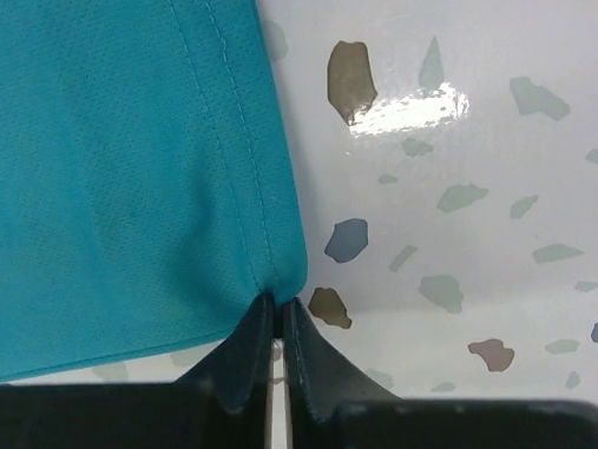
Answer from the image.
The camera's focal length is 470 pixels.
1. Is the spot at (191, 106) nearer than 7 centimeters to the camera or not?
no
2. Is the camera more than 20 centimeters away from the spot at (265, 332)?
no
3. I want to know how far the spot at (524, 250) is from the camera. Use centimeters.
It's 14.5 centimeters away.
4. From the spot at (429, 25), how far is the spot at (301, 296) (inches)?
It comes to 3.3 inches.
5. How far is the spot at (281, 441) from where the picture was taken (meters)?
Roughly 0.181 meters.
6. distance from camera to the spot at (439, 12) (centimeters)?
The depth is 11.3 centimeters.
